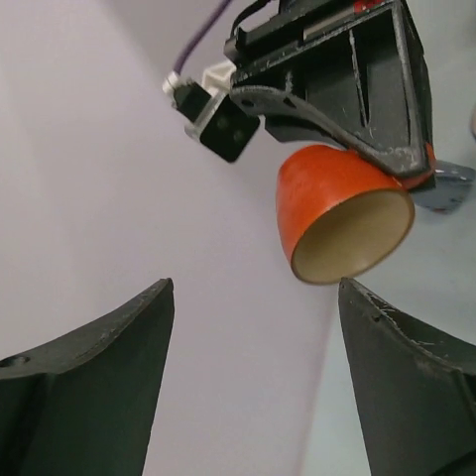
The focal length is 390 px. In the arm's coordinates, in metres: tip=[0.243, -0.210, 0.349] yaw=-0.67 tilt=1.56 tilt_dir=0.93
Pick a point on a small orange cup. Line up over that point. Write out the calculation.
Small orange cup: at (344, 212)
Where the gripper would land: right of the picture
Gap right in the picture ≈ 0.012 m (as if seen from straight overhead; perspective puts the point's pixel left of the landing spot)
Gap up in the picture ≈ 0.040 m
Picture right, in the arm's axes = (cos(yaw), sin(yaw)) = (cos(-0.67), sin(-0.67)) = (0.784, -0.621)
Picture up, in the arm's axes = (-sin(yaw), cos(yaw)) = (0.621, 0.784)
Move = gap right × picture right + gap up × picture up = 0.012 × (0.784, -0.621) + 0.040 × (0.621, 0.784) = (0.034, 0.024) m
Goal = tip + move = (0.243, -0.210) + (0.034, 0.024) = (0.277, -0.186) m
Length of the move = √(0.034² + 0.024²) = 0.042 m
Lined up before moving (within 0.02 m)? 0.042 ≥ 0.02, so no
